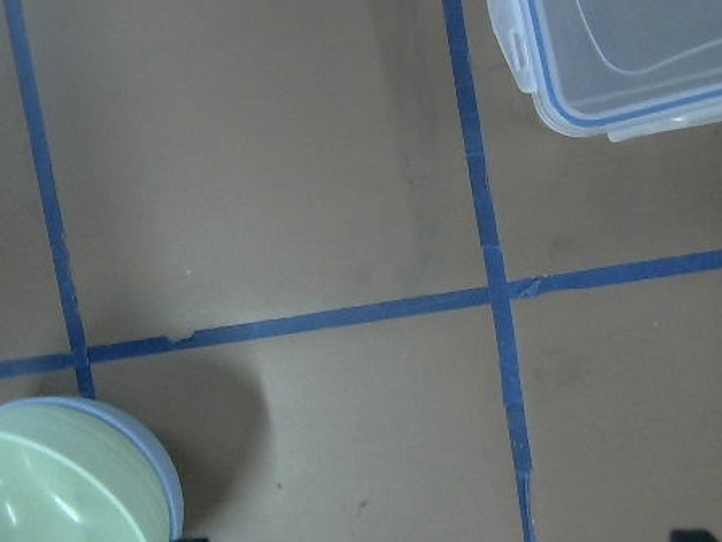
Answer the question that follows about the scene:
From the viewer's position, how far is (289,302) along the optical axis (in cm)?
42.6

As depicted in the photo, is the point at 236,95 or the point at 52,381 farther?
the point at 52,381

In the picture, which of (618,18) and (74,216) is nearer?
(618,18)

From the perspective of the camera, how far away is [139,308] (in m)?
0.438

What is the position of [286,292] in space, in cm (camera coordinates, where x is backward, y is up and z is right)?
(-42.5, -1.2, -4.2)

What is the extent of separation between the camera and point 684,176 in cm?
39.1

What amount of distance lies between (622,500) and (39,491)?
32.6cm

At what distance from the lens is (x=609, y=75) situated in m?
0.318

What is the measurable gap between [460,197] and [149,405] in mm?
218

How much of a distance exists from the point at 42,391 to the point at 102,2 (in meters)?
0.228

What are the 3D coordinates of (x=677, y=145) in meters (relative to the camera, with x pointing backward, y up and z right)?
(-0.390, 0.066, 0.166)

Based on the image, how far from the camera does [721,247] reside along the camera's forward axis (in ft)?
1.284

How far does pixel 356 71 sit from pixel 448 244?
106mm

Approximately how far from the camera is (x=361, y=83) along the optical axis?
0.409 metres

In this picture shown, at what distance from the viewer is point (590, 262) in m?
0.402

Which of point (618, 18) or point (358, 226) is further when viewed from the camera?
point (358, 226)

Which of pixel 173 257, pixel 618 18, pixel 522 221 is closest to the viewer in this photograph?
pixel 618 18

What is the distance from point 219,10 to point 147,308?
0.173 m

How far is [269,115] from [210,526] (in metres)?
0.243

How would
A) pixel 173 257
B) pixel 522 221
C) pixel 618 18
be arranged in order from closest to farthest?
pixel 618 18 → pixel 522 221 → pixel 173 257

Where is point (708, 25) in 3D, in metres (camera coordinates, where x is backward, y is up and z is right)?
(-0.359, 0.119, 0.168)

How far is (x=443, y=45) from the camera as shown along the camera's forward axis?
1.317ft

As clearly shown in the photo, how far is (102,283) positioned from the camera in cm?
43.9
